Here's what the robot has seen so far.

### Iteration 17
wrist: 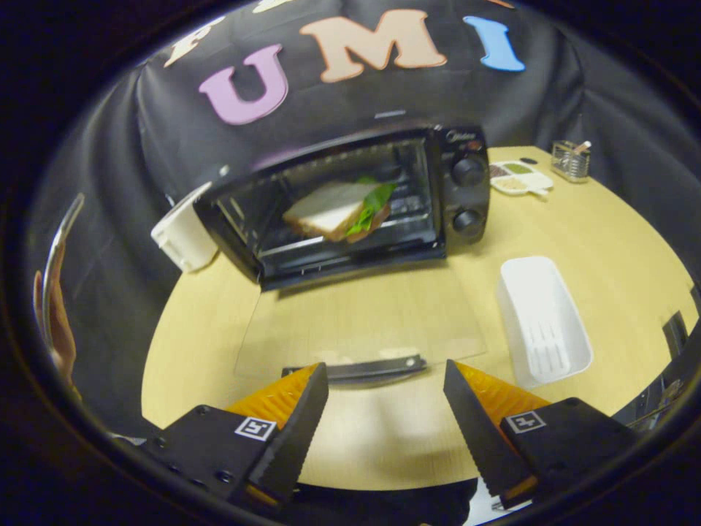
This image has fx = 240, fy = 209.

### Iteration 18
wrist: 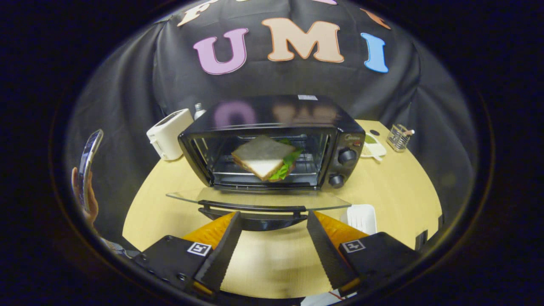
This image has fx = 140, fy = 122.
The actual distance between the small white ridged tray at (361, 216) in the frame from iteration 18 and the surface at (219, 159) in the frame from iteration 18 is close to 14.5 inches.
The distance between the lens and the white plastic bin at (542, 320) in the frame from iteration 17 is 7.0 inches.
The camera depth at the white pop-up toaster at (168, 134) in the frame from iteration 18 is 15.3 inches.
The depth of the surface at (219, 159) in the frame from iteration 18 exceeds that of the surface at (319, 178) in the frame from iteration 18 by 2.5 inches.
